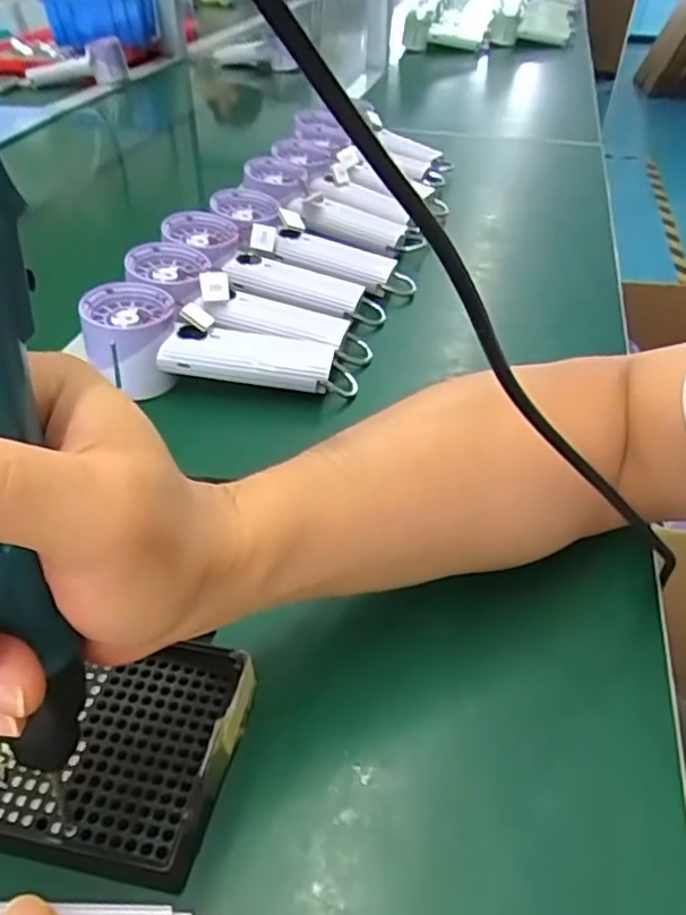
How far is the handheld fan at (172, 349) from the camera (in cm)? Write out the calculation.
Edges: (85, 349), (335, 347)
True size ≈ 18.0 cm
Size in pixels = √((335 - 85)² + (349 - 347)²) = 250 px
Focal length ≈ 660 px
Distance from the camera = focal length × true size / size in pixels = 660 × 18.0 / 250 = 47.5 cm
